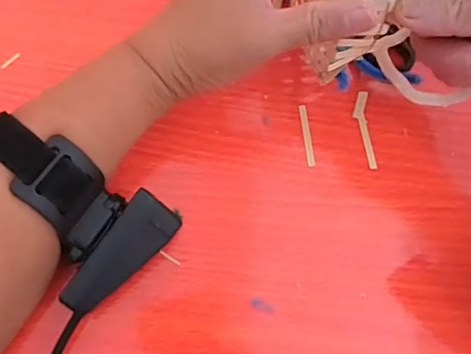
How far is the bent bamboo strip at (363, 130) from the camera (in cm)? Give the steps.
Edge pixels: (359, 91), (370, 170)
Real size ≈ 5.1 cm
Size in the image = √((370 − 359)² + (170 − 91)²) = 80 px
Focal length ≈ 500 px
Distance = focal length × real size / size in the image = 500 × 5.1 / 80 = 31.9 cm
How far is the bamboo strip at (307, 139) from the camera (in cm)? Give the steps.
Edge pixels: (302, 105), (311, 167)
Real size ≈ 4.0 cm
Size in the image = √((311 − 302)² + (167 − 105)²) = 63 px
Distance = focal length × real size / size in the image = 500 × 4.0 / 63 = 31.7 cm
